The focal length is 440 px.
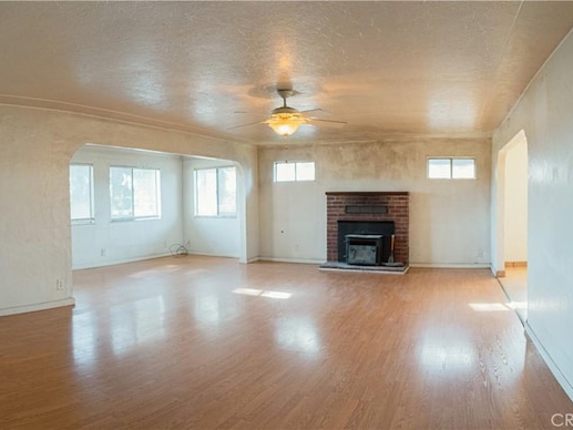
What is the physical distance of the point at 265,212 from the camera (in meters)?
9.53

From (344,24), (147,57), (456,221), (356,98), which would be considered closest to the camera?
(344,24)

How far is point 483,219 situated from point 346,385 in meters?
6.02

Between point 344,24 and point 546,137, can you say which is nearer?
point 344,24

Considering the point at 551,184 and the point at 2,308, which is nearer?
the point at 551,184

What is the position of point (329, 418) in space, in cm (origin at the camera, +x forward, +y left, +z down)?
(269, -26, 123)

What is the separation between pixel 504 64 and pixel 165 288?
206 inches

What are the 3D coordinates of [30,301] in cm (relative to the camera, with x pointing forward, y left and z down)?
(526, 307, 104)

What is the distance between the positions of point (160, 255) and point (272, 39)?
8.10 m

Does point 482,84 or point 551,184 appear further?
point 482,84

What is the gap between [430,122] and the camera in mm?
6520

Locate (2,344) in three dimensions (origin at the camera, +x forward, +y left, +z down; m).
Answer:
(4.12, 2.66, 1.21)

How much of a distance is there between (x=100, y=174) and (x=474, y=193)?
732 cm

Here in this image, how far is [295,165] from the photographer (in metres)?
9.26

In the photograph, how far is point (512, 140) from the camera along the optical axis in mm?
5484

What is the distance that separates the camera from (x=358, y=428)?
2566 millimetres

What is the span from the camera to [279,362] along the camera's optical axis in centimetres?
360

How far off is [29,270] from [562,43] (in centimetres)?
574

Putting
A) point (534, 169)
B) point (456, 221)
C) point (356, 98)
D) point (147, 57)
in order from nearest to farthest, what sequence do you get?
point (147, 57), point (534, 169), point (356, 98), point (456, 221)

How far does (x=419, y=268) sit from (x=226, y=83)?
552cm

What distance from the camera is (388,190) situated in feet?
28.0

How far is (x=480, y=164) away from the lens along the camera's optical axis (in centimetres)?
812

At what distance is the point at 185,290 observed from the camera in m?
6.46
